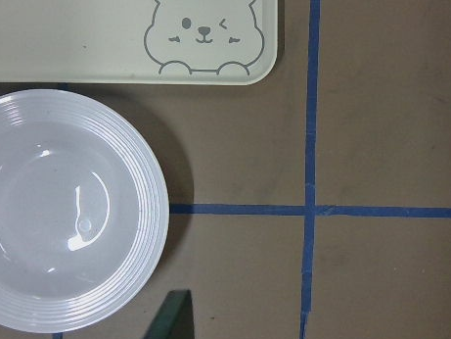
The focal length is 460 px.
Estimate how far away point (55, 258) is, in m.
0.44
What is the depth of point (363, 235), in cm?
46.3
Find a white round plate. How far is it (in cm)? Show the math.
Location: (73, 199)
Endpoints: (73, 93), (73, 328)
Size in pixels = 328 - 93 = 235 px
True size ≈ 22.0 cm
Depth = focal length * true size / size in pixels = 460 * 22.0 / 235 = 43.1 cm
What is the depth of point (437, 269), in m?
0.47
